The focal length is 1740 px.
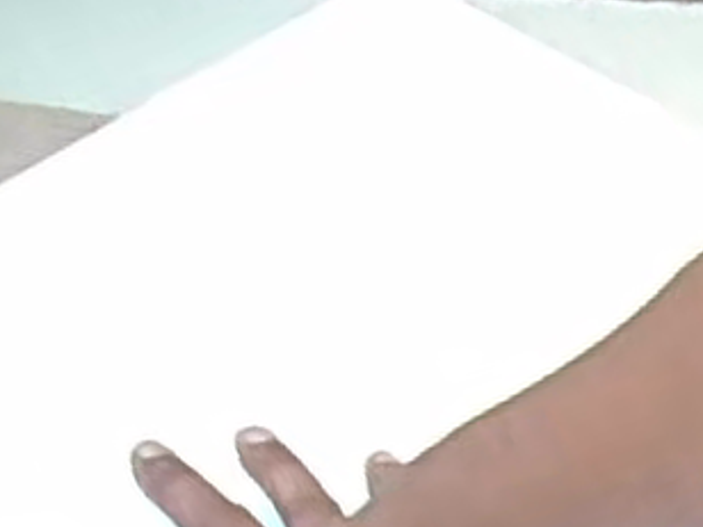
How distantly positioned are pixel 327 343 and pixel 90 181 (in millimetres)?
150

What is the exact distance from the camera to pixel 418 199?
2.695ft

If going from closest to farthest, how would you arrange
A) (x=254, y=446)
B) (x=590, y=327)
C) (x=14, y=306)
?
1. (x=254, y=446)
2. (x=14, y=306)
3. (x=590, y=327)

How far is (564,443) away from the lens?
425mm

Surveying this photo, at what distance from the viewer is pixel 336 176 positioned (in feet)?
2.661

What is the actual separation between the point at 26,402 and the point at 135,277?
74 mm

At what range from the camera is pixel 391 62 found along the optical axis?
80.3cm

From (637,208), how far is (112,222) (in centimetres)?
26.0

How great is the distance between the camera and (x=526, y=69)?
32.25 inches

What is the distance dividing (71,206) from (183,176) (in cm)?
5.8

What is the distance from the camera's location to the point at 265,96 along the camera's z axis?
0.784 meters

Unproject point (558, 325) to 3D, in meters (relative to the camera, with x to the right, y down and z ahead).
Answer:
(0.103, 0.031, 0.865)

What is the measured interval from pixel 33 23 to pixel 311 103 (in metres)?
0.212

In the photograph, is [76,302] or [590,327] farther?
[590,327]

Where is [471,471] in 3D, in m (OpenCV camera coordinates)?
(0.031, 0.054, 0.448)

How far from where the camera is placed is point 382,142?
808mm

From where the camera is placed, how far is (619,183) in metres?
0.846

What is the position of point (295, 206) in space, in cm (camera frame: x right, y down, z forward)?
(-2.6, -2.6, 80.6)

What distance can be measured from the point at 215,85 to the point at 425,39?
0.108m

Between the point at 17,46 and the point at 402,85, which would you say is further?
the point at 17,46

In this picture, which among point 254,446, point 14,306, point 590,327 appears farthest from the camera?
point 590,327

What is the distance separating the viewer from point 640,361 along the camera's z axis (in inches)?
16.52

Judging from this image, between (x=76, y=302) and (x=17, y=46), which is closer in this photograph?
(x=76, y=302)
